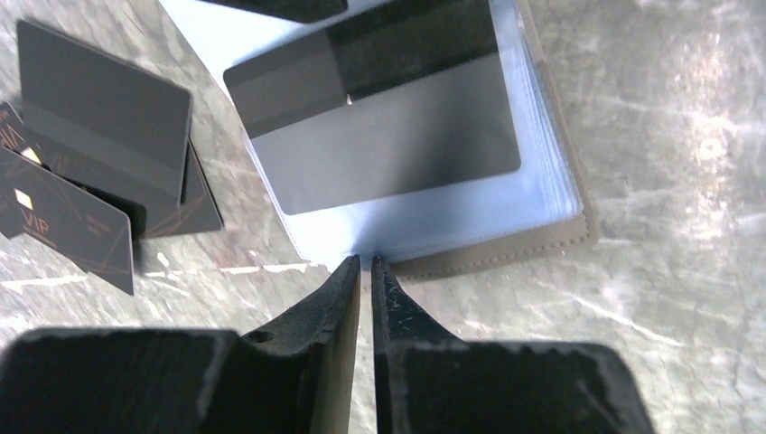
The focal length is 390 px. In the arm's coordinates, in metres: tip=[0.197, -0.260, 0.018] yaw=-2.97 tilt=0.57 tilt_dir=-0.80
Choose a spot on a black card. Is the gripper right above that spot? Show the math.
Black card: pixel (105, 108)
Spot straight below the gripper: (374, 254)
Gap right in the picture: about -0.121 m
Gap up in the picture: about 0.051 m
Picture right, in the arm's axes = (cos(yaw), sin(yaw)) = (cos(-2.97), sin(-2.97)) = (-0.985, -0.171)
Picture up, in the arm's axes = (-sin(yaw), cos(yaw)) = (0.171, -0.985)
Move = gap right * picture right + gap up * picture up = -0.121 * (-0.985, -0.171) + 0.051 * (0.171, -0.985) = (0.128, -0.030) m
New position = tip + move = (0.197, -0.260) + (0.128, -0.030) = (0.325, -0.290) m
Distance to move = sqrt(0.128^2 + (-0.030)^2) = 0.131 m
Lined up (within 0.02 m)? 0.131 >= 0.02, so no
